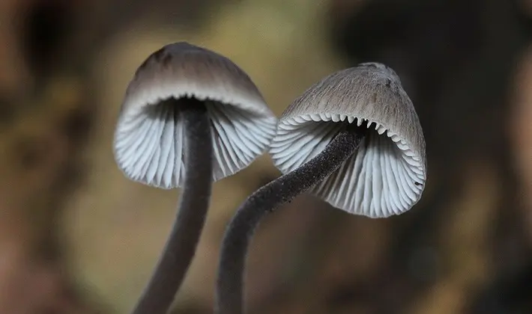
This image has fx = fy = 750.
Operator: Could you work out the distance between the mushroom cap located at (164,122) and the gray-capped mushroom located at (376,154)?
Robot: 25 mm
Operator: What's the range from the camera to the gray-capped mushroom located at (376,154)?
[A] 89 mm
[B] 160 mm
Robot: [A] 89 mm
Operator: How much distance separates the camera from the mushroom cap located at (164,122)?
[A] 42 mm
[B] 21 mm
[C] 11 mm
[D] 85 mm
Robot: [D] 85 mm
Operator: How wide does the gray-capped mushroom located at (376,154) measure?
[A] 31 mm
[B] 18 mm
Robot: [B] 18 mm
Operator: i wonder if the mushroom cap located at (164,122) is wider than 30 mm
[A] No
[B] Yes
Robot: [A] No
